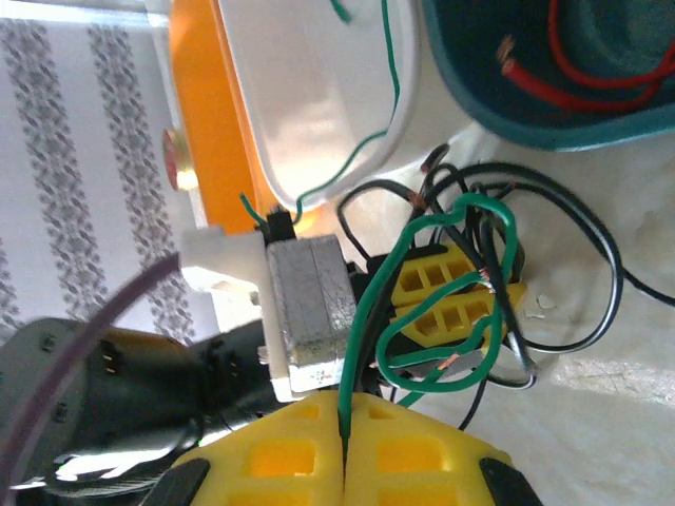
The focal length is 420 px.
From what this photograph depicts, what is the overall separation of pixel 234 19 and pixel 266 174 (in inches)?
4.34

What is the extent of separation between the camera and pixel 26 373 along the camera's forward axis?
0.151 meters

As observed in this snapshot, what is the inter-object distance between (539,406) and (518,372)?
19 millimetres

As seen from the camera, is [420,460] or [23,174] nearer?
[420,460]

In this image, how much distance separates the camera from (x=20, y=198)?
69.7 cm

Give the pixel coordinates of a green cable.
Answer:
(347, 396)

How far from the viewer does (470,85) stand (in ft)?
0.426

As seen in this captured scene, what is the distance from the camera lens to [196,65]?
432 millimetres

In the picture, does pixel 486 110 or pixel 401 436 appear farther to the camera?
pixel 486 110

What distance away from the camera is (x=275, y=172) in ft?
0.907

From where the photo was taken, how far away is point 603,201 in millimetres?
163

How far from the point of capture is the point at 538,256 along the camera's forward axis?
19.2 cm

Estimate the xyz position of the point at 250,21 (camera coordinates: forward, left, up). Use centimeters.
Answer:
(28.5, 6.0, 16.4)

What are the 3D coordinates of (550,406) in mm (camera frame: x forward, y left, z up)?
(203, -105, -74)

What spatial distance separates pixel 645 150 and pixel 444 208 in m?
0.099

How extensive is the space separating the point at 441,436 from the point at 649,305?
5.27 inches

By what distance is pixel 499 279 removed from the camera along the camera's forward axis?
0.169m
